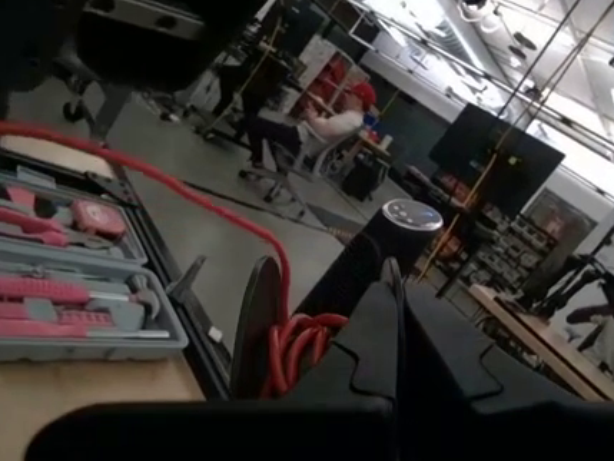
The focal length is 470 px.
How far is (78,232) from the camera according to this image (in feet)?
1.76

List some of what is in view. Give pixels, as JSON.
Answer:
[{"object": "spool", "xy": [311, 345]}]

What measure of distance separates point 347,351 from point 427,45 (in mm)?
5306

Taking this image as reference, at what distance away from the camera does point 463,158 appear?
8.351 ft

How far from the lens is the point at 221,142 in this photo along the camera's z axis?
4.28 m

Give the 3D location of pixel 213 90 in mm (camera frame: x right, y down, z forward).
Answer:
(-817, -1242, 4212)

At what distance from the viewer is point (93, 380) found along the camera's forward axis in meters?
0.41

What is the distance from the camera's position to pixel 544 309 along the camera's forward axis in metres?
2.50

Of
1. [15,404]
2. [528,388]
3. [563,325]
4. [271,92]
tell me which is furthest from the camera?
[271,92]

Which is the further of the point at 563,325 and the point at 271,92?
the point at 271,92

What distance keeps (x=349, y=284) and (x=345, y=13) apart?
4642 mm

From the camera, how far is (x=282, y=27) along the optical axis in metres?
4.09

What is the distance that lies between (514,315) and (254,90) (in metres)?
3.02

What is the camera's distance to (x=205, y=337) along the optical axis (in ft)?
1.70

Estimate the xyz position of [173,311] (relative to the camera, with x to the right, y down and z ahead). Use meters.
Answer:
(-0.144, 0.088, 0.524)

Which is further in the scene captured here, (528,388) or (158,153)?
(158,153)

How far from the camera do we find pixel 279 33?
13.443 ft

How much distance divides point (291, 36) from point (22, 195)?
3.95 meters
